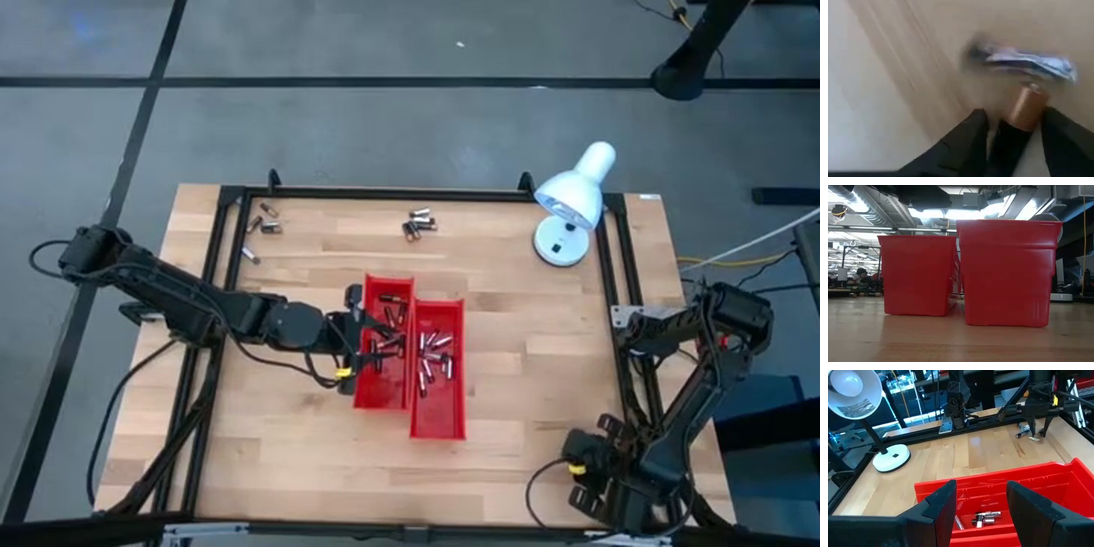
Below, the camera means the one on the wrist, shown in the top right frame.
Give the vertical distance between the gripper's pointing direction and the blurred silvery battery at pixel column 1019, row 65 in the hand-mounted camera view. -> 2.7 centimeters up.
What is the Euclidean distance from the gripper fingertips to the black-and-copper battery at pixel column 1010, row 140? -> 1.7 centimeters.
